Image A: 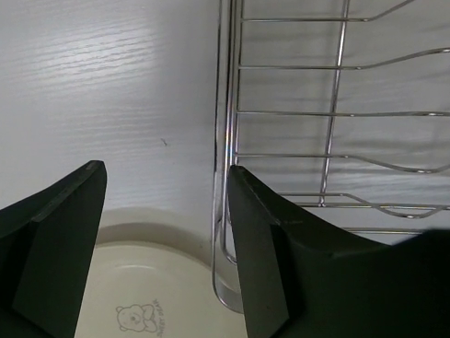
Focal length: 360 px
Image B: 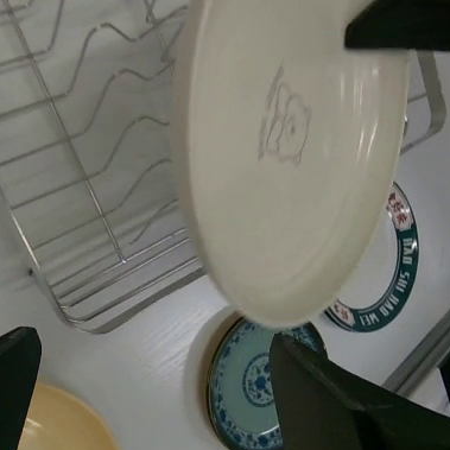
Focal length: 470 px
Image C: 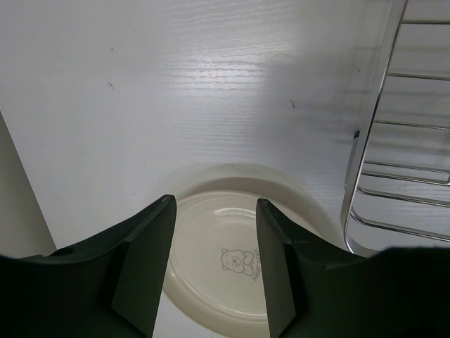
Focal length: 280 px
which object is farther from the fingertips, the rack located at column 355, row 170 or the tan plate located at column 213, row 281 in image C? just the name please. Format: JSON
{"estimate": "tan plate"}
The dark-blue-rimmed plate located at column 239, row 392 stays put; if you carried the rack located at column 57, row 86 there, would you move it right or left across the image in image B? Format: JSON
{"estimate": "right"}
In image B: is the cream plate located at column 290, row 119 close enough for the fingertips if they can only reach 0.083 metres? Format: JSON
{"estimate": false}
